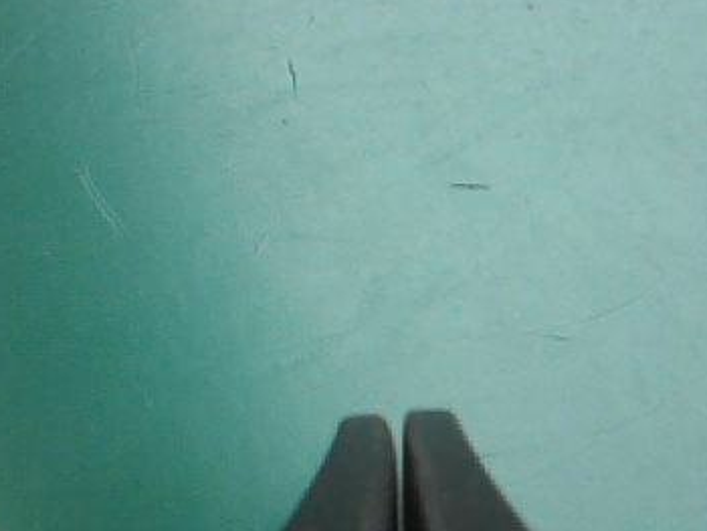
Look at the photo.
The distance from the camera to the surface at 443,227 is 22.8 centimeters.
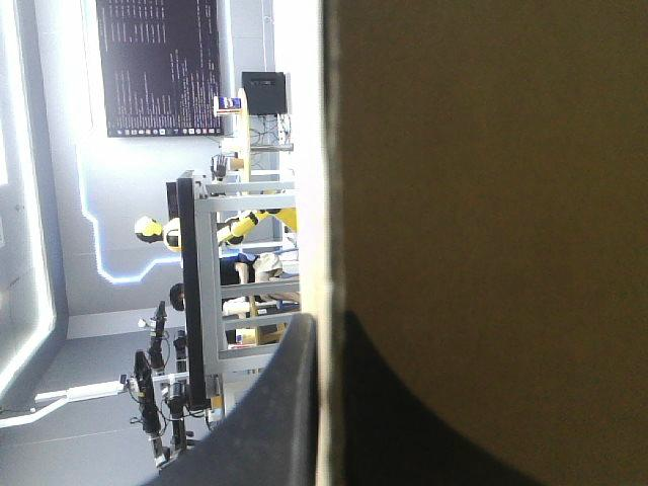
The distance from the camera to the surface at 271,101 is 452.2 centimeters.
